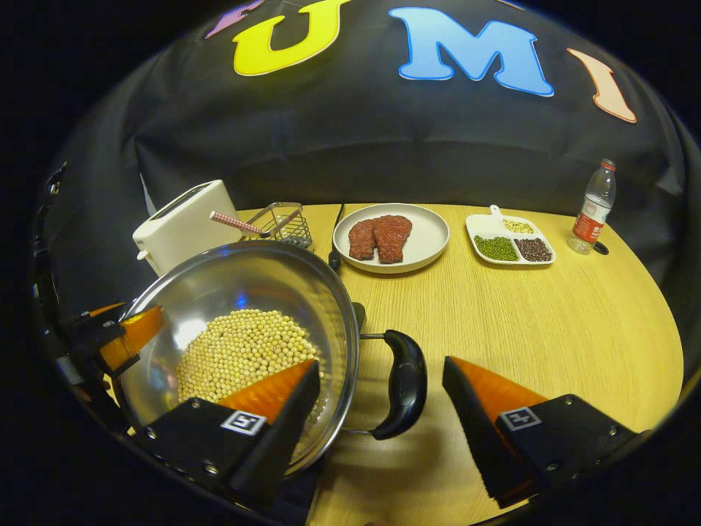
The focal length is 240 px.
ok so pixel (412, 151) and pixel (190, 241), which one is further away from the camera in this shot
Of pixel (412, 151) and pixel (190, 241), the more distant from the viewpoint is pixel (412, 151).
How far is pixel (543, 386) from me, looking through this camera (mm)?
The scene depth at pixel (543, 386) is 161 millimeters.
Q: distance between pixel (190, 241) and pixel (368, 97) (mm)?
Straight-line distance, pixel (190, 241) to pixel (368, 97): 472 millimeters.
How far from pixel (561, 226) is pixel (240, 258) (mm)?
Going straight from pixel (240, 258) to pixel (561, 226) covers 637 millimeters.
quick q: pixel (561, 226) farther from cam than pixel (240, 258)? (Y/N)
Y
